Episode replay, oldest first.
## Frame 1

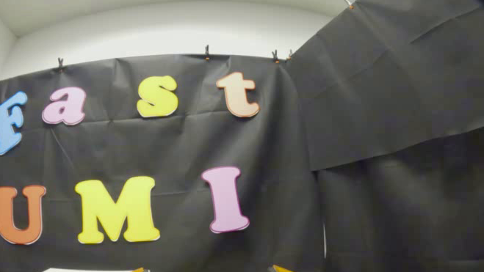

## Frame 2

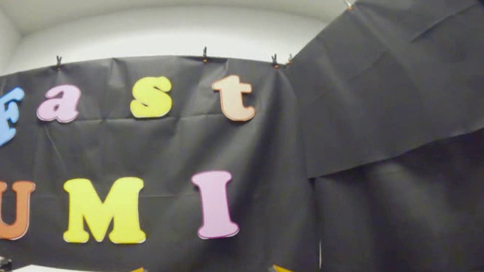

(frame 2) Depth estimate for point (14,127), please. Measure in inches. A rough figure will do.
29
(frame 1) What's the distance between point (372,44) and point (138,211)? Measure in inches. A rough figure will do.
49
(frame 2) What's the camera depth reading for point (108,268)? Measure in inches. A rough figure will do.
26
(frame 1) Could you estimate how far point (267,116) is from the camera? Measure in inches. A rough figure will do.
45
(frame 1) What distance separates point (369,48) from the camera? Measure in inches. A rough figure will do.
32
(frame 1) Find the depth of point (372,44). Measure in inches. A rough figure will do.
31
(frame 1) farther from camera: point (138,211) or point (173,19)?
point (173,19)
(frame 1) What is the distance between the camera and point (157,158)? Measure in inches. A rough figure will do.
38
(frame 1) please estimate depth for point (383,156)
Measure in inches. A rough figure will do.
30
